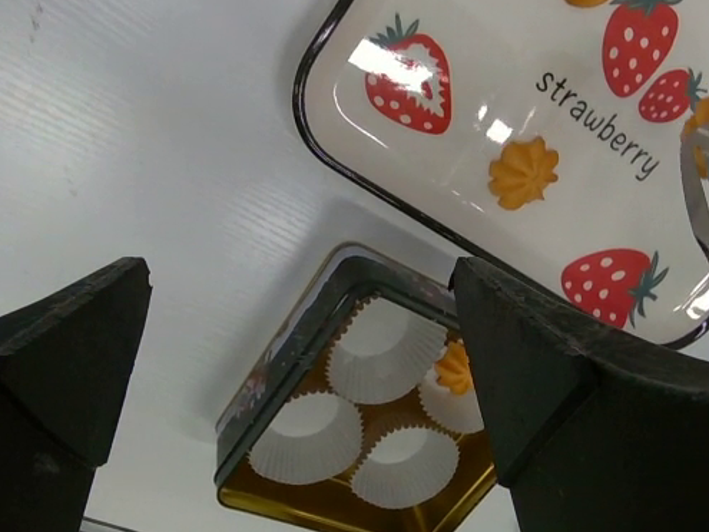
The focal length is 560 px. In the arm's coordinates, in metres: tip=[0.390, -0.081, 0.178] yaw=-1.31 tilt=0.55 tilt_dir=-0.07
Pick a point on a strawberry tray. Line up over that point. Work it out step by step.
Strawberry tray: at (513, 114)
Spot straight below the gripper: (251, 129)
Error right in the picture ≈ 0.148 m
Error up in the picture ≈ 0.003 m
Picture right, in the arm's axes = (cos(yaw), sin(yaw)) = (cos(-1.31), sin(-1.31)) = (0.258, -0.966)
Picture up, in the arm's axes = (-sin(yaw), cos(yaw)) = (0.966, 0.258)
Move = error right × picture right + error up × picture up = 0.148 × (0.258, -0.966) + 0.003 × (0.966, 0.258) = (0.041, -0.142) m
Goal = tip + move = (0.390, -0.081) + (0.041, -0.142) = (0.431, -0.223) m
Length of the move = √(0.041² + (-0.142)²) = 0.148 m
Lined up before the move (within 0.02 m)? 0.148 ≥ 0.02, so no
